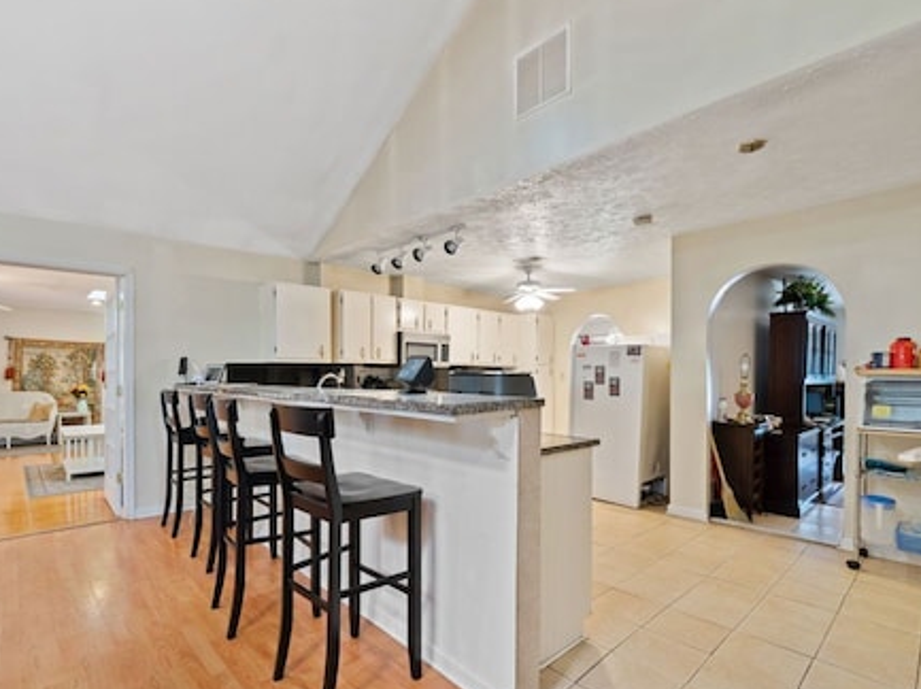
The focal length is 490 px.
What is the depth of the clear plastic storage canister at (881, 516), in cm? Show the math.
Opposite edges: (878, 493), (878, 545)
Physical size ≈ 34.2 cm
Size in the image = 545 − 493 = 52 px
Depth = focal length × physical size ÷ size in the image = 490 × 34.2 ÷ 52 = 322.3 cm
